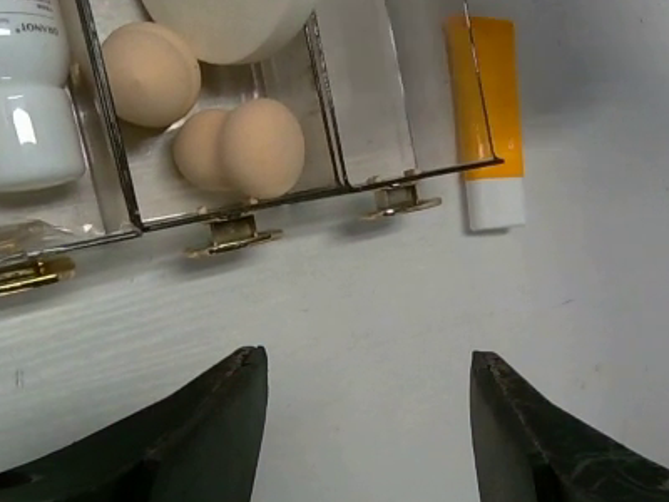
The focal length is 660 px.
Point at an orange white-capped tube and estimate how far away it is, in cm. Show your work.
Location: (495, 208)
Edges: (479, 16), (500, 228)
Apparent size = √((500 − 479)² + (228 − 16)²) = 213 px
True size ≈ 11.6 cm
Depth = focal length × true size / apparent size = 660 × 11.6 / 213 = 35.9 cm
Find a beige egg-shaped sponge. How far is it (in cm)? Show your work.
Location: (154, 71)
Edges: (141, 23), (167, 126)
Apparent size = √((167 − 141)² + (126 − 23)²) = 106 px
True size ≈ 3.8 cm
Depth = focal length × true size / apparent size = 660 × 3.8 / 106 = 23.7 cm
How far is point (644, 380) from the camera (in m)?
0.452
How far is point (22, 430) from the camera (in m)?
0.256
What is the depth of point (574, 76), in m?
0.408
